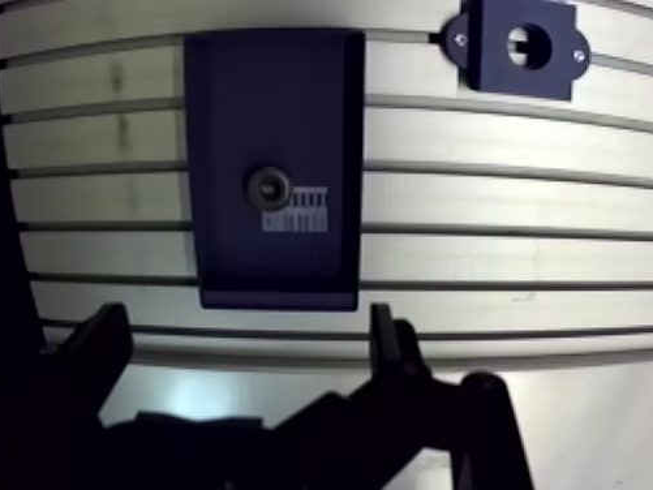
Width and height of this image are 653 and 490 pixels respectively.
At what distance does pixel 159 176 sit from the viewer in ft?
1.253

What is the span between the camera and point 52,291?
423mm

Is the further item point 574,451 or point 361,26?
point 574,451

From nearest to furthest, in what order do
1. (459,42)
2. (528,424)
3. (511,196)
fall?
(459,42) → (511,196) → (528,424)

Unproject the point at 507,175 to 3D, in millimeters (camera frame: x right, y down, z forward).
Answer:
(145, -57, 380)

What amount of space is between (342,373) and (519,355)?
0.551 feet

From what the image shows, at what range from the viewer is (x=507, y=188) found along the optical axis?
380 mm

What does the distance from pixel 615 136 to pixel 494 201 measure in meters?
0.123

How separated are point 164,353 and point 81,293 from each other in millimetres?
97

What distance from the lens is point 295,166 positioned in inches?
14.63

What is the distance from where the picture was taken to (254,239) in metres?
0.393

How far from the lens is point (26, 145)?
37.2 centimetres

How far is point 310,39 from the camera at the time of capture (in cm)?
33.8

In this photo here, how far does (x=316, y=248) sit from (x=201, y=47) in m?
0.178

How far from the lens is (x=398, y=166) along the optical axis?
0.382m

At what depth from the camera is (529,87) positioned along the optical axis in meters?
0.326

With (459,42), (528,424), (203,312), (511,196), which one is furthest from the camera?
(528,424)

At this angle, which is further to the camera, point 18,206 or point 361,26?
point 18,206

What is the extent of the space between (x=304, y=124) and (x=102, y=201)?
0.182 metres

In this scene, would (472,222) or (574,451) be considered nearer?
(472,222)

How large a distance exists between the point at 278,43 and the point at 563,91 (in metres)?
0.211

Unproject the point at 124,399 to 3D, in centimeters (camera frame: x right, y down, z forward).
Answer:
(-20.2, 15.2, 45.1)

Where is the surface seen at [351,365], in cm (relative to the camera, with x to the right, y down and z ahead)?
(2.2, 10.7, 43.8)
